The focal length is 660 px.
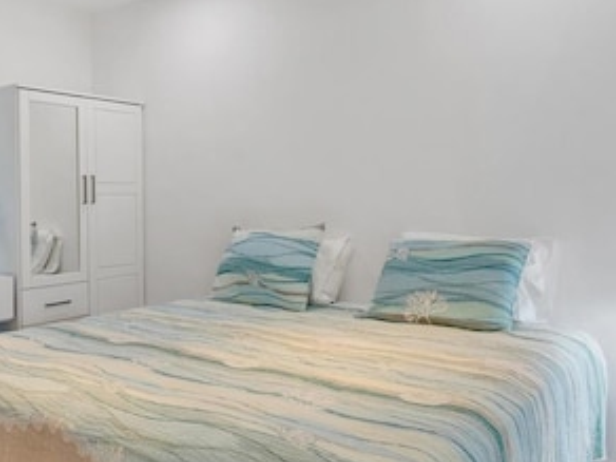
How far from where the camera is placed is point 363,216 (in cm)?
356

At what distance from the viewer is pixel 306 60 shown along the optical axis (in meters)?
3.71

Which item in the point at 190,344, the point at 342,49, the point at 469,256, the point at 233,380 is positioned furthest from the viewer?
the point at 342,49

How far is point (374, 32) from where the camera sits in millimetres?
3496

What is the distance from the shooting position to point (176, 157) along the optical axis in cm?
426

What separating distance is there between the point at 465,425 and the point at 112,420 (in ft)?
2.88

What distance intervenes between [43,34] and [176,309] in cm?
236

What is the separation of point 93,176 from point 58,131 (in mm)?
367

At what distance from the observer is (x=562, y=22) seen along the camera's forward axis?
9.93ft

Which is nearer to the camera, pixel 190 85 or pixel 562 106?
pixel 562 106

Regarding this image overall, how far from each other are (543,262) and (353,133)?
1142mm

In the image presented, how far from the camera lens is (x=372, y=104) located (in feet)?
11.5

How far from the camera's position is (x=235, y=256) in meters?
3.52

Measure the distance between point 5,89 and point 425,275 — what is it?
2555mm

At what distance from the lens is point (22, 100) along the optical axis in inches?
141

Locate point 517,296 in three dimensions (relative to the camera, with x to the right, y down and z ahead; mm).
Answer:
(866, 272, 2953)

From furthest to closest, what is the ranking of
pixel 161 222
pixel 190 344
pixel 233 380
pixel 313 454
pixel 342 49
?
pixel 161 222 → pixel 342 49 → pixel 190 344 → pixel 233 380 → pixel 313 454

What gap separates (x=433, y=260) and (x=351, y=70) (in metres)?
1.19

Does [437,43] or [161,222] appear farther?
[161,222]

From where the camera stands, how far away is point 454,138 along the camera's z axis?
10.8ft

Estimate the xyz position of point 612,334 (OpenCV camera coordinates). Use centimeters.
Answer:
(125, 43, 299)

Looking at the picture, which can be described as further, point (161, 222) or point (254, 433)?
point (161, 222)

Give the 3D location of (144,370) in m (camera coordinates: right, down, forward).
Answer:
(-0.53, 0.44, 2.06)
